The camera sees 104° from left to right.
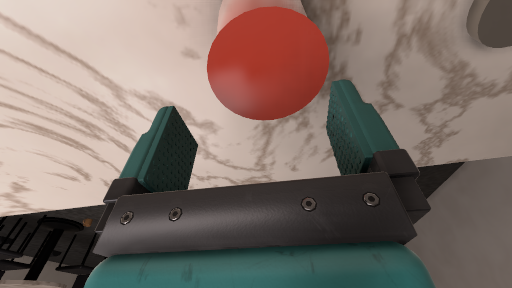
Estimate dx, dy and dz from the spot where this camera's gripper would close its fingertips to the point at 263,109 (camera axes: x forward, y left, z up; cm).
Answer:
(2.7, -0.7, 1.0)

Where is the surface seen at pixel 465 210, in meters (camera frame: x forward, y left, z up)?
(2.104, -2.171, -0.689)

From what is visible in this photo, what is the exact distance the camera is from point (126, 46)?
0.20 metres

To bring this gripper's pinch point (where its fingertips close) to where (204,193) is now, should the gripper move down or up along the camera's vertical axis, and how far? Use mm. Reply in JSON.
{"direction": "down", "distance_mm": 34}

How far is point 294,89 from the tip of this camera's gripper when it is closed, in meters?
0.04

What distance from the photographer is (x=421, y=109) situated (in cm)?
28.1

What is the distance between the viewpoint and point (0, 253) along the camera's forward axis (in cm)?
213.9

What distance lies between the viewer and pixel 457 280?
7.673ft

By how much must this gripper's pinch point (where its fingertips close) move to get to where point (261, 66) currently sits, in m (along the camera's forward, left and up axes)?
(0.000, -0.004, 0.033)

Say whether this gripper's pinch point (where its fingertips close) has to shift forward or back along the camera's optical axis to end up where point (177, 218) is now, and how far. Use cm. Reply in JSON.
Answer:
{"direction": "back", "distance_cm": 6.4}

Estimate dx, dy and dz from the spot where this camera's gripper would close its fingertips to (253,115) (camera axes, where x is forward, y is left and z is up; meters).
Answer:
(0.031, 0.001, 0.006)

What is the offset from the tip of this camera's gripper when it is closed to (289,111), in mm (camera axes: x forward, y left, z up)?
(29, -27, 9)

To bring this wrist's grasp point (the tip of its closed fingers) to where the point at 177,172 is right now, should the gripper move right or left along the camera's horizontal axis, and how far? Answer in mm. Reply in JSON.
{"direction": "left", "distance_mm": 44}

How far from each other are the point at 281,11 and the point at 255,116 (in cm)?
7.4

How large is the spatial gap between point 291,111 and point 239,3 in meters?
0.08

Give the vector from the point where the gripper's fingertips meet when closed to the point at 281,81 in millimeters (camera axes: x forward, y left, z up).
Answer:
(9, -18, 26)

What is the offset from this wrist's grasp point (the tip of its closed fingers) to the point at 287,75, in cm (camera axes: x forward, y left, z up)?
(0.6, -2.2, 2.9)

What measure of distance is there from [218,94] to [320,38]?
75 mm

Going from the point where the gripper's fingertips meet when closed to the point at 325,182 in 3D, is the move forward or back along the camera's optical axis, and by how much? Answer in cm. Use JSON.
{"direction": "back", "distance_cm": 6.5}

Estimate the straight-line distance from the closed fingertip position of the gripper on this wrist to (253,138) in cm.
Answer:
18.4
